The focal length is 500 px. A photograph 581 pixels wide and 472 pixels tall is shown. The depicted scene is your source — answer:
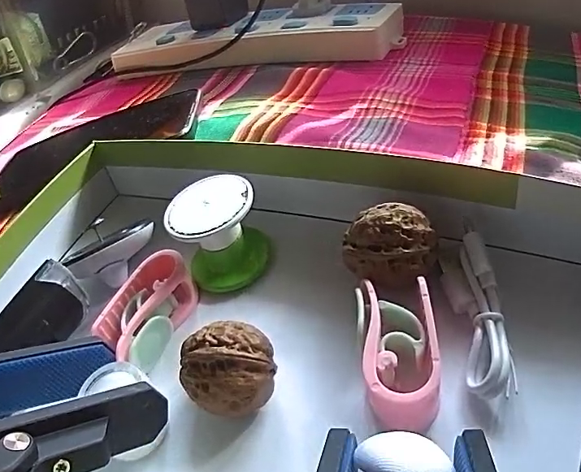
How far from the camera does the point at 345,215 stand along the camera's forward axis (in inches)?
7.87

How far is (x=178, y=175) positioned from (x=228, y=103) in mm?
117

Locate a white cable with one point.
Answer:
(485, 327)

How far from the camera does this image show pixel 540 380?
132 mm

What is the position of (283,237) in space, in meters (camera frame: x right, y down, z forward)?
(-0.003, 0.001, 0.206)

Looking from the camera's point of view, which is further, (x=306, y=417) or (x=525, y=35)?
(x=525, y=35)

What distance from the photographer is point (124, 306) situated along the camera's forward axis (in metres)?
0.178

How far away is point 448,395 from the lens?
138mm

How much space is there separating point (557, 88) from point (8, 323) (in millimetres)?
325

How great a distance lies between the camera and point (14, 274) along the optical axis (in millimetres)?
211

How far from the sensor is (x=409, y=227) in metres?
0.156

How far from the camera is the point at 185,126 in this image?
29.1 centimetres

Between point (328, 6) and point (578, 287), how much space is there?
0.315 metres

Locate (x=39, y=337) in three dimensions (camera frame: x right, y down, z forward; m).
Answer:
(-0.099, 0.034, 0.174)

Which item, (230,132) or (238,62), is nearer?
(230,132)

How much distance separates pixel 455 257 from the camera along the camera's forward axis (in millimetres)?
166

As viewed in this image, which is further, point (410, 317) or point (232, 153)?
point (232, 153)

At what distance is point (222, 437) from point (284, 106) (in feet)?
0.702
